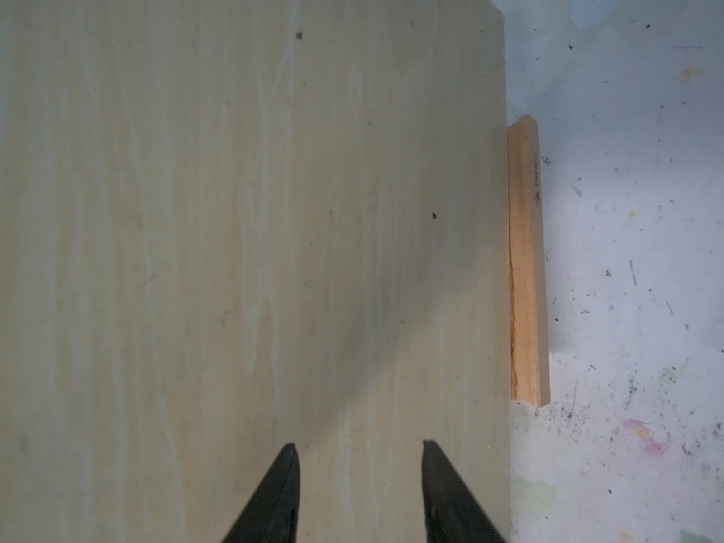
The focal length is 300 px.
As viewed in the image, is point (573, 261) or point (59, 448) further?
point (573, 261)

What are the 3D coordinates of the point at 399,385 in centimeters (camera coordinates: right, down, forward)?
(1.8, 5.3, 15.0)

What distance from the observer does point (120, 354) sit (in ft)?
0.263

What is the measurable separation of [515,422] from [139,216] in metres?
0.298

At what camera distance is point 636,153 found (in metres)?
0.251

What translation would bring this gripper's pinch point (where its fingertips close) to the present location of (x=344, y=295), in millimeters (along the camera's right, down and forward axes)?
(-5, -43, 37)

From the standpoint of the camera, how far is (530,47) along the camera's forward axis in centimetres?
29.2

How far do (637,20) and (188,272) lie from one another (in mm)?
374

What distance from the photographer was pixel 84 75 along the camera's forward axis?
78 millimetres

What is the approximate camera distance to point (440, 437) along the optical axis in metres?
0.169

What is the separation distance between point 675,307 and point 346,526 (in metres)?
0.269

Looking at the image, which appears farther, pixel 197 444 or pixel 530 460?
pixel 530 460

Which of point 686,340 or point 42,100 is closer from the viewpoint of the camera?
point 42,100

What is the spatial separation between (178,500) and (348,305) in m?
0.083

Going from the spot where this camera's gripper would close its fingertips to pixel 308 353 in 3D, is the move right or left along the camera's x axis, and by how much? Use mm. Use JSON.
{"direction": "left", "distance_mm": 18}

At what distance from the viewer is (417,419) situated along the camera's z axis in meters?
0.157

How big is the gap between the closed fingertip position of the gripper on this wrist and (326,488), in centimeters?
4.0

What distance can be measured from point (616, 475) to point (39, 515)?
329 millimetres

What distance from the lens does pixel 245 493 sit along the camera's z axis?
10.0 cm

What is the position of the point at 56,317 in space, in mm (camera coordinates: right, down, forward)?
(-76, 11, 72)

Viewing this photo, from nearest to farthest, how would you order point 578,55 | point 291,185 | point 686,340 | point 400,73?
point 291,185 → point 400,73 → point 686,340 → point 578,55

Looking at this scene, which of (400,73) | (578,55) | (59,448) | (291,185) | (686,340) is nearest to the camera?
(59,448)

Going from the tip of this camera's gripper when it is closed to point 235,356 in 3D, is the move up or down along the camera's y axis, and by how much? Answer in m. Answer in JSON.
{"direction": "up", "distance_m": 0.027}

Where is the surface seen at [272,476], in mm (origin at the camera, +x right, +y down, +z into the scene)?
(-23, 50, 77)

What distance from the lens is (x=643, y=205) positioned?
246 mm

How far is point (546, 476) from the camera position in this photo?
25.1 cm

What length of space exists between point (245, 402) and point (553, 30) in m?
0.370
